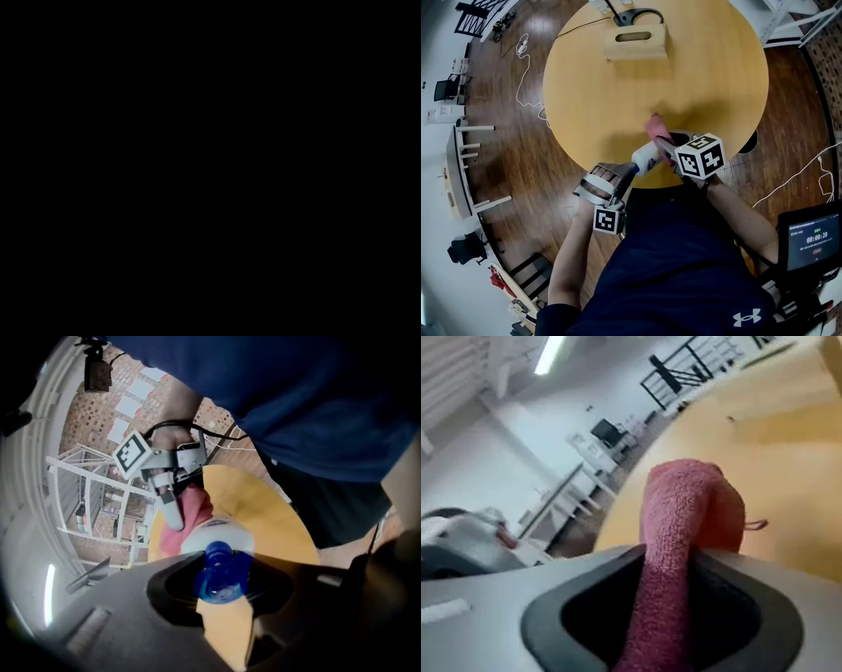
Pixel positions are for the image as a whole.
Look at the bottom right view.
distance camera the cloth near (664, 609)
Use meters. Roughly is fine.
0.09 meters, roughly.
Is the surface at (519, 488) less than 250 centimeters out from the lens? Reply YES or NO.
NO
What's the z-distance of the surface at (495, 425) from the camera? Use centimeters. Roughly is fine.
Estimated at 341 centimeters.
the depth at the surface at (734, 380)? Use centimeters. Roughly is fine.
It's 31 centimeters away.
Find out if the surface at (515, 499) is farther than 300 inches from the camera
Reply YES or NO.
NO
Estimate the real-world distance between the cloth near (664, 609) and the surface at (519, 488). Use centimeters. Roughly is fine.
I get 406 centimeters.
